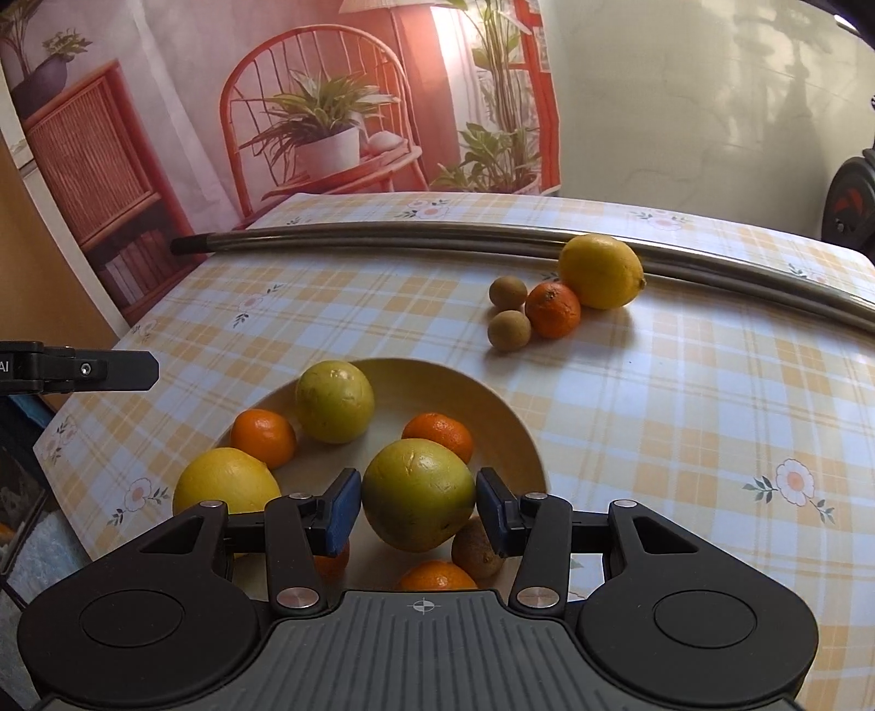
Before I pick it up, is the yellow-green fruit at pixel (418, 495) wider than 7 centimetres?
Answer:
no
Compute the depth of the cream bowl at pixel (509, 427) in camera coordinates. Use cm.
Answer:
approx. 20 centimetres
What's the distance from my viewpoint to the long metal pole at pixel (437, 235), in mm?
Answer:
approx. 365 millimetres
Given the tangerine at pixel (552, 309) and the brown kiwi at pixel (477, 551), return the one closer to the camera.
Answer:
the brown kiwi
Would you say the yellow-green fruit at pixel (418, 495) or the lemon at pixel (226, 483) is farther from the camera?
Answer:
the lemon
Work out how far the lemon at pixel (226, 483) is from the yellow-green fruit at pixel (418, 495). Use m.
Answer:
approx. 0.11 metres
